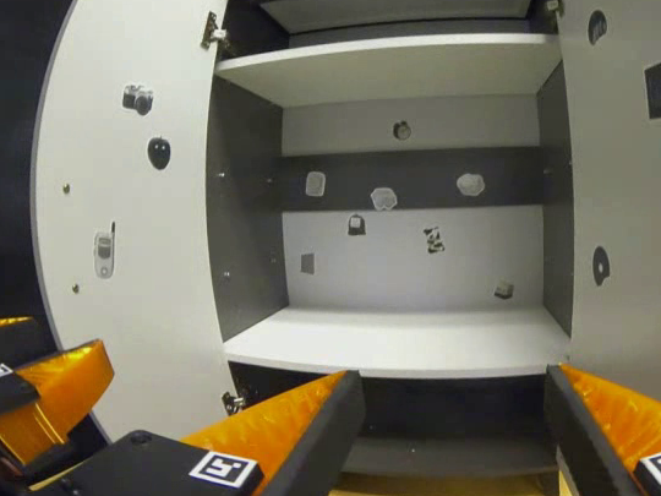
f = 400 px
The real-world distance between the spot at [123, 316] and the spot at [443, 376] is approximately 37.5cm.
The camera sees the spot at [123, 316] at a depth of 36.4cm.
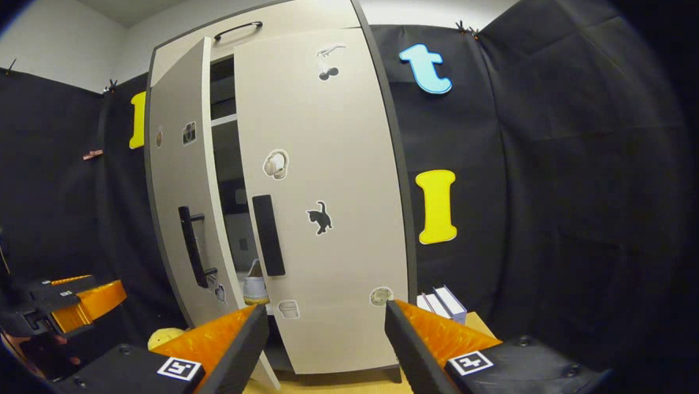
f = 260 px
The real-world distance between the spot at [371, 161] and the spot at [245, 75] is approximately 29.4cm.
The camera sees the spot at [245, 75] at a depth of 38.6cm.
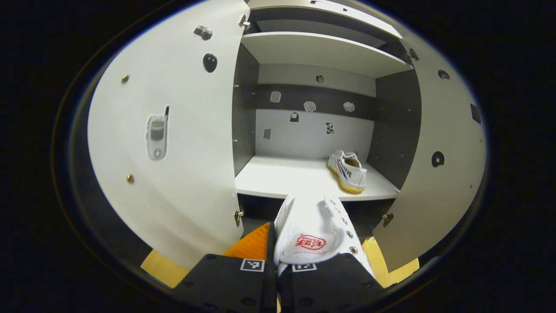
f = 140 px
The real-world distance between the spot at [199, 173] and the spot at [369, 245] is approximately 67.3cm.
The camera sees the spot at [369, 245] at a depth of 37.7cm.
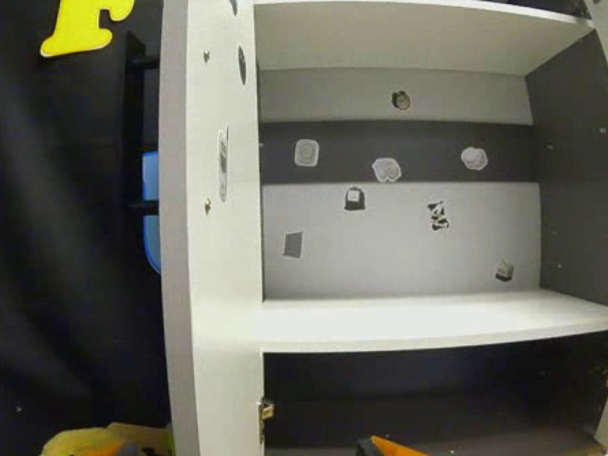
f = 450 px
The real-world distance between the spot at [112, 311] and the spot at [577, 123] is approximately 92.0cm.
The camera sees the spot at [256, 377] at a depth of 37.4cm.
